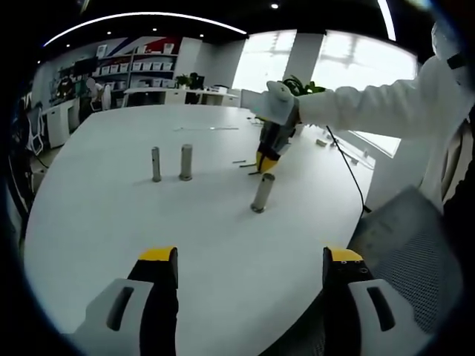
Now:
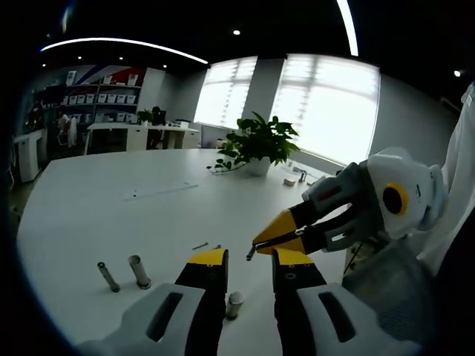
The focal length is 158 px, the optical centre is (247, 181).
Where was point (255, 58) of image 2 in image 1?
[294, 31]
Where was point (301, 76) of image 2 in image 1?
[340, 53]
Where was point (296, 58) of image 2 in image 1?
[335, 36]
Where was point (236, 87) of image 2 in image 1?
[275, 57]
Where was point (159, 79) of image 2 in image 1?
[196, 48]
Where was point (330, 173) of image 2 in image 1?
[362, 150]
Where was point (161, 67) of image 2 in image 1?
[197, 36]
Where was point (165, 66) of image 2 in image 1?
[201, 35]
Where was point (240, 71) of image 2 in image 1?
[279, 43]
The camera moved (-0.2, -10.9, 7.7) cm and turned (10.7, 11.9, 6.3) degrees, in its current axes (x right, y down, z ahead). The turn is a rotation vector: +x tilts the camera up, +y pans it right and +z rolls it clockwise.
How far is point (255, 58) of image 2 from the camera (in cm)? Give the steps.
In image 1: (294, 31)
Lens distortion: too large to triangulate
Depth by eye ≈ 265.7 cm
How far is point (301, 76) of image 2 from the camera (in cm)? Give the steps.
In image 1: (340, 53)
Lens distortion: too large to triangulate
Depth by eye ≈ 216.4 cm
